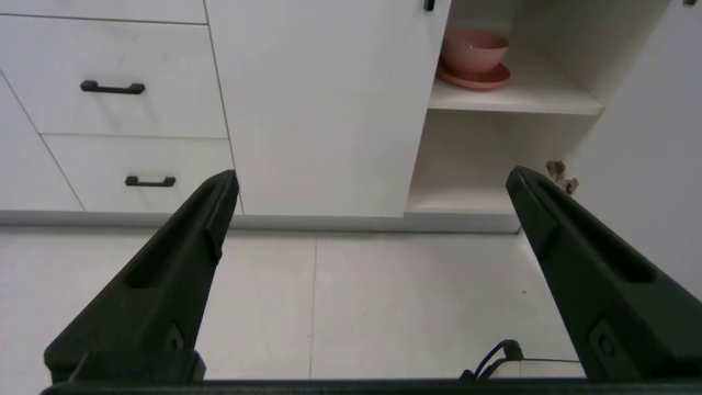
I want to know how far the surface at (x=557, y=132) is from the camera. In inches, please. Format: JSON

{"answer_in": 34.1}

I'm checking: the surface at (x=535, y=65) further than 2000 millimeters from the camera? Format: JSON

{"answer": false}

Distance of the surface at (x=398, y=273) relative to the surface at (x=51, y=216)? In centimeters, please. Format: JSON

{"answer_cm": 89.1}

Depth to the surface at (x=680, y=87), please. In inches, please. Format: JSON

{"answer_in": 23.3}

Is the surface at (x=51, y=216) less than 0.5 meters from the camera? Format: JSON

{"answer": false}

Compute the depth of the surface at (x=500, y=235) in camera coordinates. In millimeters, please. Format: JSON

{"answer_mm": 999}

